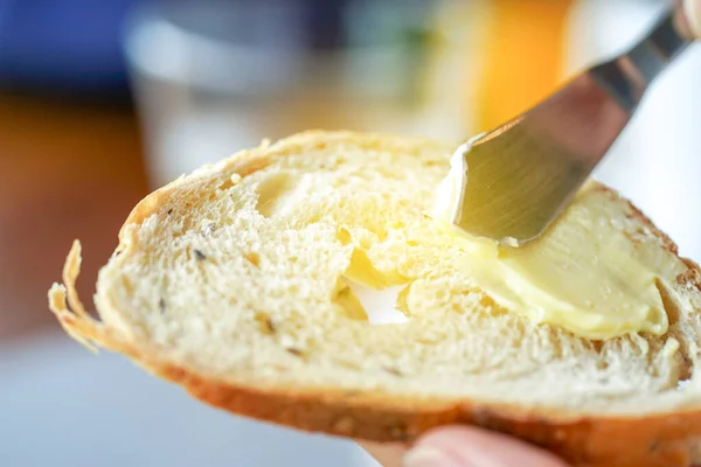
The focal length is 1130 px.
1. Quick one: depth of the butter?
0.187 m.
